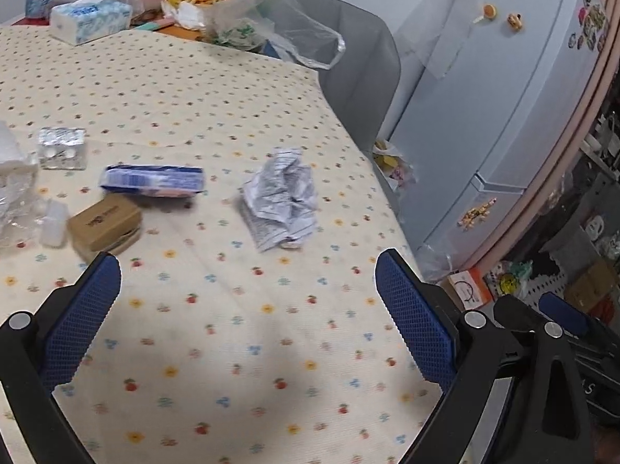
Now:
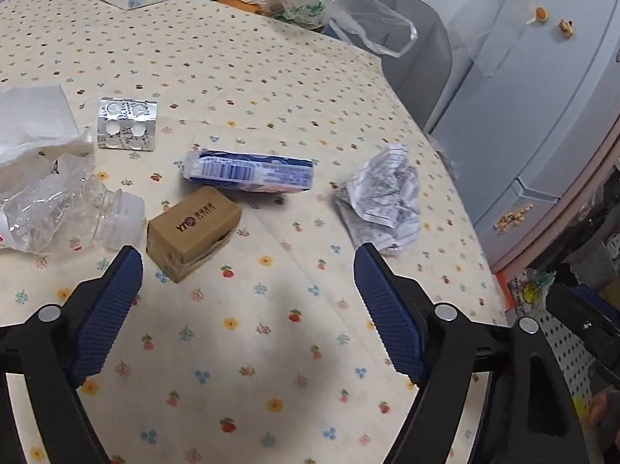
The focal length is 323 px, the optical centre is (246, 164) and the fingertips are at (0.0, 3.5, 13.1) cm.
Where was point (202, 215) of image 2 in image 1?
[109, 215]
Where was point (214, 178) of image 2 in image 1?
[117, 186]
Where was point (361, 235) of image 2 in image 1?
[260, 231]
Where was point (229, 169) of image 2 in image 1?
[129, 177]
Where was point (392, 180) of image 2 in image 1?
[278, 180]
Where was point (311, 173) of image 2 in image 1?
[203, 178]
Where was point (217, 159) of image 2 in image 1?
[120, 170]
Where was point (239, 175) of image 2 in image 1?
[138, 182]
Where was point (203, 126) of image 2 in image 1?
[127, 147]
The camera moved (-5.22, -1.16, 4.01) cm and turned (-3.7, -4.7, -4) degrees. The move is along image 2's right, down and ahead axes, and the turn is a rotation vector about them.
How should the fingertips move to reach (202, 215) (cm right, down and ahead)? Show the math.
In image 1: (109, 215)
Lens distortion: too large to triangulate
Depth by eye ≈ 16.2 cm
Right of the camera = (x − centre x) × depth / focal length = (202 − 246) × 16.2 / 323 = -2.2 cm
Down from the camera = (y − centre y) × depth / focal length = (215 − 164) × 16.2 / 323 = 2.6 cm
Offset = (right, down, depth) − fingertips = (-2.2, 2.6, 16.2) − (0.0, 3.5, 13.1) = (-2.2, -0.9, 3.1) cm
Would closing now pinch that exact spot? no
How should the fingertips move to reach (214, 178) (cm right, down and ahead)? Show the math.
In image 1: (117, 186)
Lens distortion: too large to triangulate
Depth by eye ≈ 17.1 cm
Right of the camera = (x − centre x) × depth / focal length = (214 − 246) × 17.1 / 323 = -1.7 cm
Down from the camera = (y − centre y) × depth / focal length = (178 − 164) × 17.1 / 323 = 0.7 cm
Offset = (right, down, depth) − fingertips = (-1.7, 0.7, 17.1) − (0.0, 3.5, 13.1) = (-1.7, -2.8, 4.0) cm
Would closing now pinch that exact spot? no
